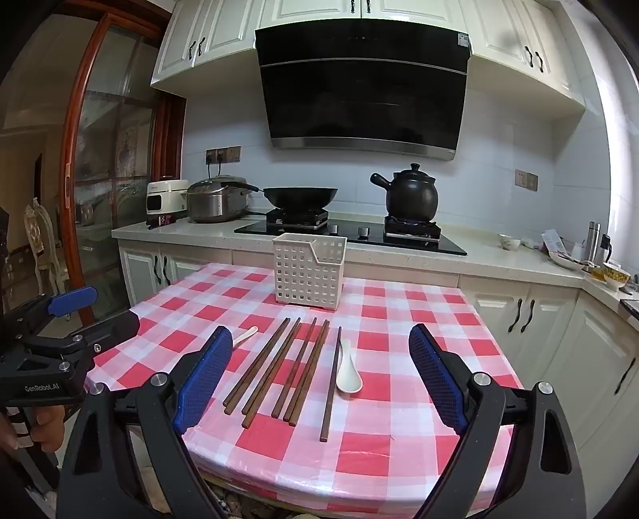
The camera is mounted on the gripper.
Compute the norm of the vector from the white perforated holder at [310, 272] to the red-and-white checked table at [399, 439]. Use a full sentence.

The vector from the white perforated holder at [310, 272] to the red-and-white checked table at [399, 439] has a length of 14.3 in.

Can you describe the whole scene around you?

In front of me is a table with a pink-and-white checked cover, holding loose chopsticks, two spoons and a perforated holder. Behind it is a counter with a stove, a black kettle, a wok and a lidded pot, under a black range hood and white cabinets. A wood-framed glass door stands on the left, and black gripper jaws with blue pads reach in from the sides.

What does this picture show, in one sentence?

It shows a kitchen where black grippers with blue pads are held over a checked table with chopsticks, spoons and a perforated holder on it.

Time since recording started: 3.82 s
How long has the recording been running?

It has been running for 3.82 s.

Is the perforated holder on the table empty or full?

It looks empty.

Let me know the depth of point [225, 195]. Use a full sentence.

Looking through the camera, point [225, 195] is about 40.5 in away.

